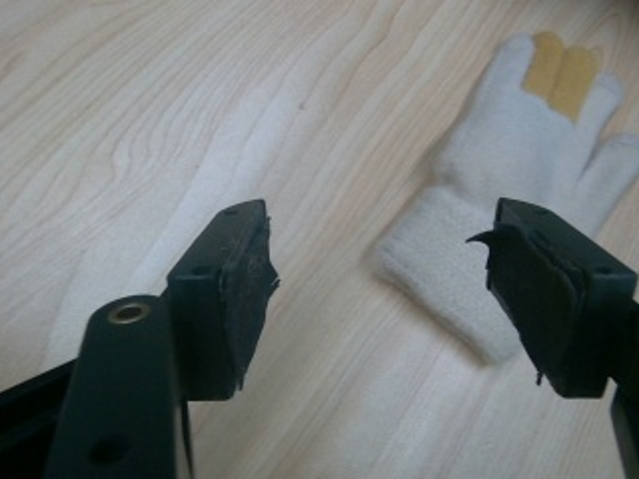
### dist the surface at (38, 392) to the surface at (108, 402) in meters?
about 0.020 meters

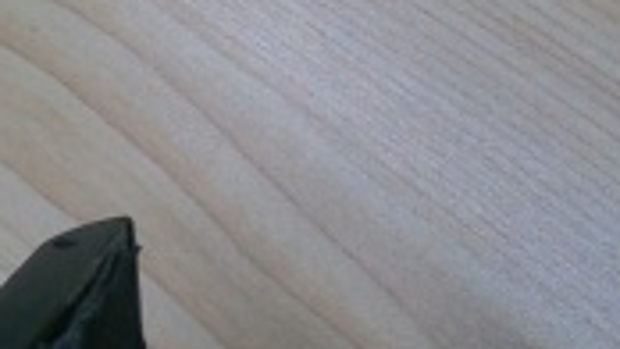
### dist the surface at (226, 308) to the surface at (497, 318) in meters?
about 0.046 meters

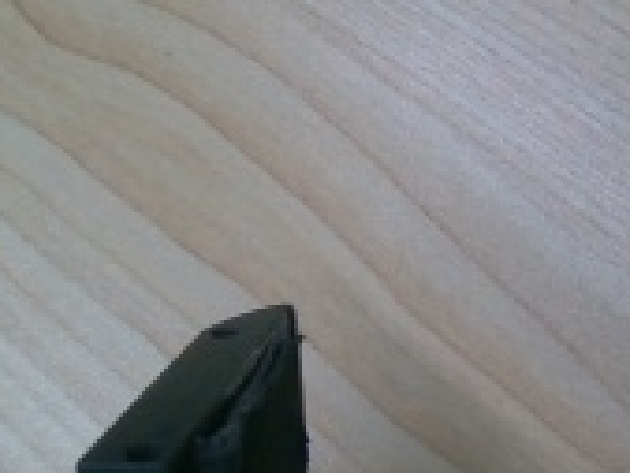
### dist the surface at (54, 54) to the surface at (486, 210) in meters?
about 0.087 meters

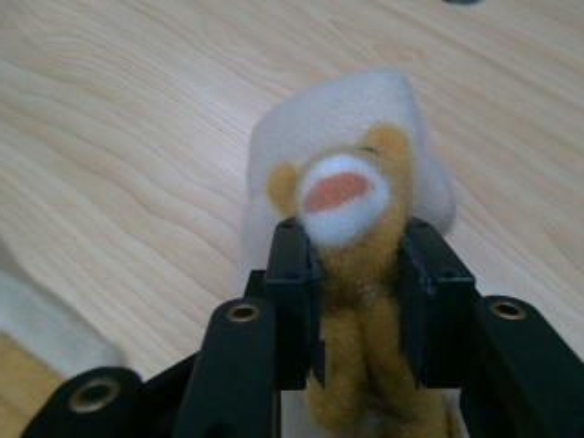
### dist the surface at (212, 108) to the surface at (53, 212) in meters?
about 0.106 meters

